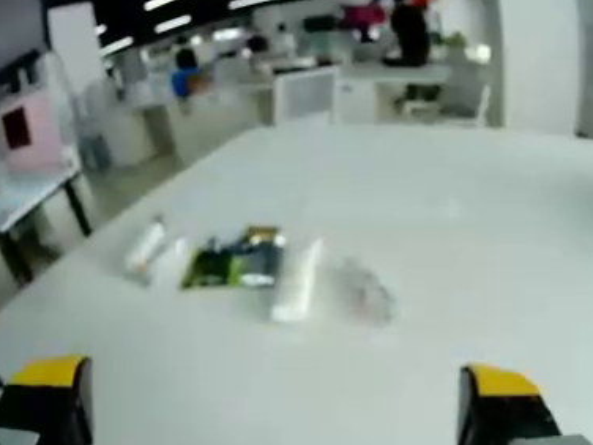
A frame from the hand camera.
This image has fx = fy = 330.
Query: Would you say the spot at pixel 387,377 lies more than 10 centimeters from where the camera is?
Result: Yes.
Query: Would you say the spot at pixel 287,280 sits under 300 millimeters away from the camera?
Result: No.
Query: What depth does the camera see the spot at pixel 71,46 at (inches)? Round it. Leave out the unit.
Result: 129
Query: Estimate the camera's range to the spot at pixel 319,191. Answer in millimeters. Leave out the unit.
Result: 705
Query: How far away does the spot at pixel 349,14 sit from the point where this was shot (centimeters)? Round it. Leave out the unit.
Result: 416
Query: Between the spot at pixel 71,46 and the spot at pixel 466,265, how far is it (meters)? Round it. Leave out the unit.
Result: 4.91
